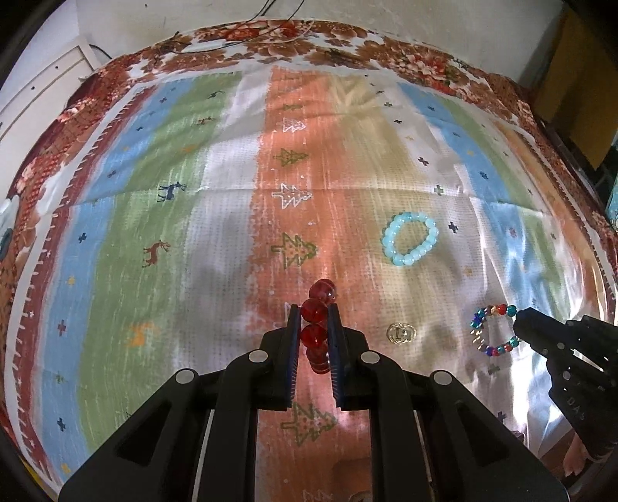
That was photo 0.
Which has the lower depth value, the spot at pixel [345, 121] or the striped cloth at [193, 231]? The striped cloth at [193, 231].
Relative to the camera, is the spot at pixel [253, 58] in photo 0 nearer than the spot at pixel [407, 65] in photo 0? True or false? True.
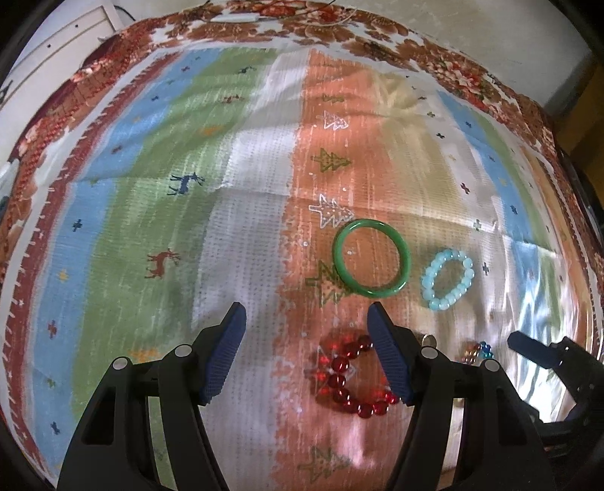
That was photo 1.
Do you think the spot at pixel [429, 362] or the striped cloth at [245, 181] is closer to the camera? The spot at pixel [429, 362].
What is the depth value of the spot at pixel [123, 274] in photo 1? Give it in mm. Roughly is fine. 154mm.
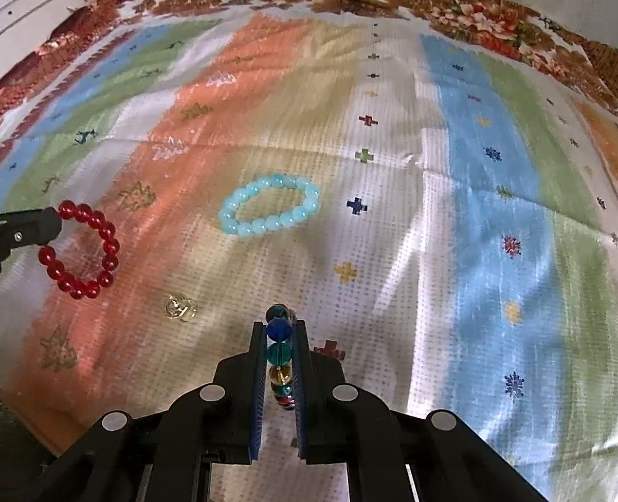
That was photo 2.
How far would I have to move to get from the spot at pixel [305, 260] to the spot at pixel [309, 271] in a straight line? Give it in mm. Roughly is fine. 9mm.
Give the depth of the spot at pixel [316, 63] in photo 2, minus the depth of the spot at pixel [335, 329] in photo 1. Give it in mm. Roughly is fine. 212mm.
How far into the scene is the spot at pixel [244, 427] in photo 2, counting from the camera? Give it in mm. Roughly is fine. 68mm.
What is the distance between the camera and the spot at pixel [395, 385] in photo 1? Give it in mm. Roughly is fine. 71mm.
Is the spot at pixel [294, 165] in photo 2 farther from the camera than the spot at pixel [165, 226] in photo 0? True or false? True.
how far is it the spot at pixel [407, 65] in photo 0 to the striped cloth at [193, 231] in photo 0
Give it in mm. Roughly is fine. 797mm.
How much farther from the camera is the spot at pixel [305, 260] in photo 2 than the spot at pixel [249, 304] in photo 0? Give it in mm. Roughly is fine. 34mm.
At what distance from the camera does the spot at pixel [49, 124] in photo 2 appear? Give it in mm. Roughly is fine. 334mm.
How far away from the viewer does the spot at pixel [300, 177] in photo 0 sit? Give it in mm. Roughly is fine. 265mm.
